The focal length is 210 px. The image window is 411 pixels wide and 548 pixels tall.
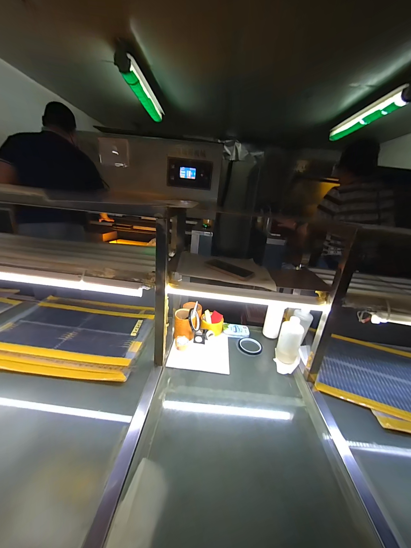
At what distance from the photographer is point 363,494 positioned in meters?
0.435

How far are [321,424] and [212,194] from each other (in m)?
2.324

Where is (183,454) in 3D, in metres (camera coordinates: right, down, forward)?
(-0.049, 0.405, 0.469)

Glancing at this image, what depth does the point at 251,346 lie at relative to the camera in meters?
0.854

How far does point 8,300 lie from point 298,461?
1.273 metres

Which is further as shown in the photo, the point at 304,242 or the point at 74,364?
the point at 304,242

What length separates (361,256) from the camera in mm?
1315

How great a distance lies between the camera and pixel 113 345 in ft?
2.574

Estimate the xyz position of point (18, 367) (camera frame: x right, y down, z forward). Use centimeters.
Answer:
(-57.5, 28.7, 64.2)

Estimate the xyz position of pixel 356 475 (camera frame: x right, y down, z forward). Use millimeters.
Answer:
(335, 445, 462)

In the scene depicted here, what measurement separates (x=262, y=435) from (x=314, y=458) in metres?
0.123

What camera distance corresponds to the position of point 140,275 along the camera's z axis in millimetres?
599

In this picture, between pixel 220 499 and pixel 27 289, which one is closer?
pixel 220 499

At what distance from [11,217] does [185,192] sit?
166.1 cm

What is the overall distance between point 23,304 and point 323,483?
1.260 meters

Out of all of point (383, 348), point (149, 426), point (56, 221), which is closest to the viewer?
point (149, 426)

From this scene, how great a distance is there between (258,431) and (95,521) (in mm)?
360

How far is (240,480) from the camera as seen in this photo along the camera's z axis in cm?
43.0

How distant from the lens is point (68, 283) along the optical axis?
0.582 m

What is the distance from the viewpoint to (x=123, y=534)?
0.354 meters

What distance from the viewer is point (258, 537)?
1.208 feet

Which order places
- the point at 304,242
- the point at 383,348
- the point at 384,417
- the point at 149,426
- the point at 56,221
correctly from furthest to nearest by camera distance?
the point at 304,242, the point at 56,221, the point at 383,348, the point at 384,417, the point at 149,426

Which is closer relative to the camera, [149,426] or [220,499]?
[220,499]
